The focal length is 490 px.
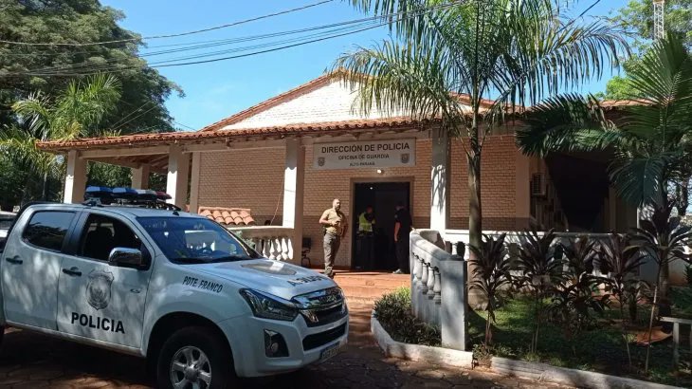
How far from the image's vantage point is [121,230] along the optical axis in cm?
445

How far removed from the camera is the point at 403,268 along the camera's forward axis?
11.2 m

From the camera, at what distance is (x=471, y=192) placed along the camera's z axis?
7355 mm

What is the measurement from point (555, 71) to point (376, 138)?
3.97 m

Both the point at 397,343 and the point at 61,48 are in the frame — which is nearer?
the point at 397,343

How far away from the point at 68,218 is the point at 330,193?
8.84 metres

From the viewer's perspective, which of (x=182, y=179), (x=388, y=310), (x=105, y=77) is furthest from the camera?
(x=105, y=77)

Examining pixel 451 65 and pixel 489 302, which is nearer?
pixel 489 302

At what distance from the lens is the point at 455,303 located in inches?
203

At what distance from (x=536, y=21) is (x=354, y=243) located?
24.1ft

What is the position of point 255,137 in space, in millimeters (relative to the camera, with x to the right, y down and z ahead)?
(-2021, -1280, 10938)

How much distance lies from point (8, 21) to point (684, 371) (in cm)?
2599

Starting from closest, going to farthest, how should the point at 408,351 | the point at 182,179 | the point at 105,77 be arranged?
the point at 408,351 → the point at 182,179 → the point at 105,77

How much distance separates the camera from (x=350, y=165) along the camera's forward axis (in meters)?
10.4

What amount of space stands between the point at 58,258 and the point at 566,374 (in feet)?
15.9

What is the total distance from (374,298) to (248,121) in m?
8.57

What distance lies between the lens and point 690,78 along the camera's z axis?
213 inches

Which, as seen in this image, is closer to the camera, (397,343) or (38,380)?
(38,380)

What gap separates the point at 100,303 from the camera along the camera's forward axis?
4.19m

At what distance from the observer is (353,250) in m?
12.7

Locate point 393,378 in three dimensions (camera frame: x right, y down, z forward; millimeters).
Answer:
(463, 1774, 4738)

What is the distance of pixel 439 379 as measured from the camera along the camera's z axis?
4676 mm

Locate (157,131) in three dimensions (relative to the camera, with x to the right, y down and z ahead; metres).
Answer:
(-10.97, -3.68, 28.56)
